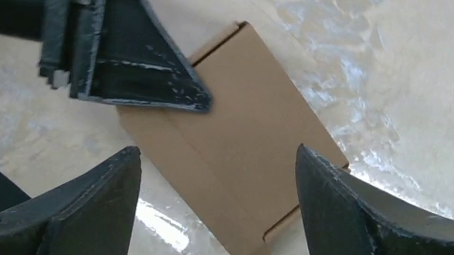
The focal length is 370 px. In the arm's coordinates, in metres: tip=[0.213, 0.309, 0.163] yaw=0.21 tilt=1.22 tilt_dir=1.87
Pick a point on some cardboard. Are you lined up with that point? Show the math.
Cardboard: at (228, 158)
Spot straight below the gripper: (259, 188)
Offset right in the picture ≈ -0.018 m
Offset up in the picture ≈ 0.019 m
Picture right, in the arm's axes = (cos(yaw), sin(yaw)) = (cos(0.21), sin(0.21)) = (0.978, 0.208)
Picture up, in the arm's axes = (-sin(yaw), cos(yaw)) = (-0.208, 0.978)
Move = offset right × picture right + offset up × picture up = -0.018 × (0.978, 0.208) + 0.019 × (-0.208, 0.978) = (-0.022, 0.015) m
New position = tip + move = (0.213, 0.309) + (-0.022, 0.015) = (0.191, 0.324) m
Length of the move = √((-0.022)² + 0.015²) = 0.027 m
Lined up (within 0.02 m)? 0.027 ≥ 0.02, so no
